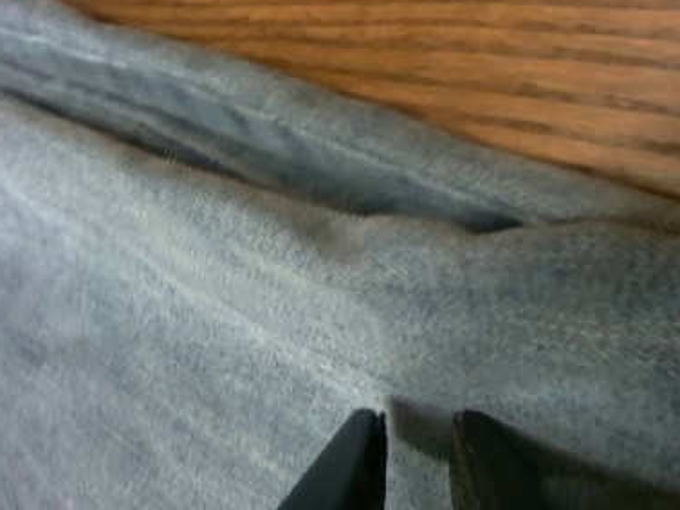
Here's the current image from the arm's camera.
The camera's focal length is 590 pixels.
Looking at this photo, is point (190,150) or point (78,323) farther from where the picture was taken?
Point (78,323).

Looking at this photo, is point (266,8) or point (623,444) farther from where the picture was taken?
Point (266,8).

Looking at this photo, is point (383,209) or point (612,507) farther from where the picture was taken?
Point (383,209).

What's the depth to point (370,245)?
98 millimeters.

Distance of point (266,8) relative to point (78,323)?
96 millimeters.

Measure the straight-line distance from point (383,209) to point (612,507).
59 millimeters.

